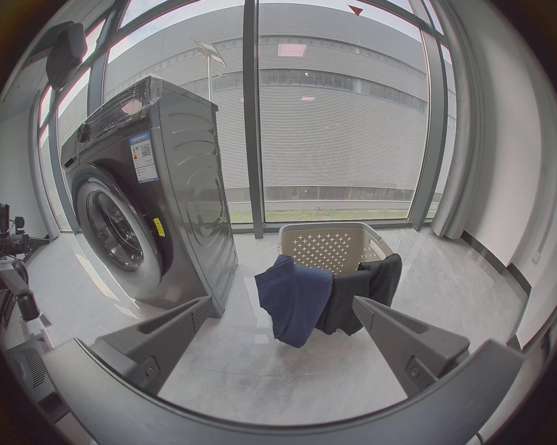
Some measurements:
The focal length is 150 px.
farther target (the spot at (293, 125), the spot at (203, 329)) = The spot at (293, 125).
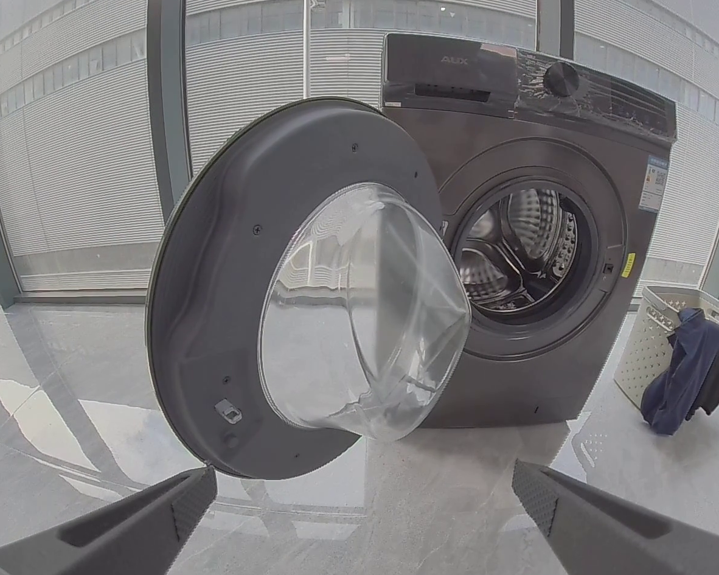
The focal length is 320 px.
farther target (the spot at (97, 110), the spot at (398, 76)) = The spot at (97, 110).
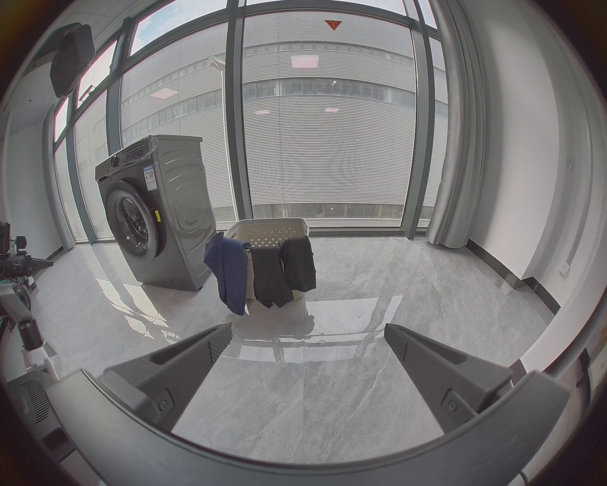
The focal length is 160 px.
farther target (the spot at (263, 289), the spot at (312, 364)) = The spot at (263, 289).
